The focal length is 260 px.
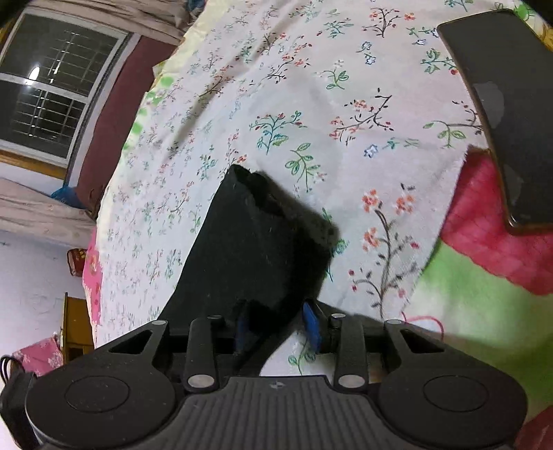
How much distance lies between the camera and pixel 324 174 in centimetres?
14.8

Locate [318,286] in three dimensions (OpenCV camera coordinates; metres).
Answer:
(0.019, 0.023, 0.133)

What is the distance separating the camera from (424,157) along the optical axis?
0.10 m

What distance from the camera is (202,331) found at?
0.269 ft

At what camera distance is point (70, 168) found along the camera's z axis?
145.4cm

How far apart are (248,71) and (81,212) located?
6.721ft

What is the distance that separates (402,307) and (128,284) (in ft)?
1.59

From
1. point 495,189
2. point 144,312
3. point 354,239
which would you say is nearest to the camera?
point 495,189

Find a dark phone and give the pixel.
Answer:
[501, 114]

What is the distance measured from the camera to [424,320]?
0.09m

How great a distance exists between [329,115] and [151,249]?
320 millimetres

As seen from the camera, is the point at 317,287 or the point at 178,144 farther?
the point at 178,144

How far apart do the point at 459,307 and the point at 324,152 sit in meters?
0.12

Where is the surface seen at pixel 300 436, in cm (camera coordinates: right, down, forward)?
(0.3, 3.6, 3.8)

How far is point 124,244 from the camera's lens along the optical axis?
0.51 meters

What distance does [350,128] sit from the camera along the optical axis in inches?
5.49

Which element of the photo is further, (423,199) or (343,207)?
(343,207)

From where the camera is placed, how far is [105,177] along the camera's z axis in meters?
1.58
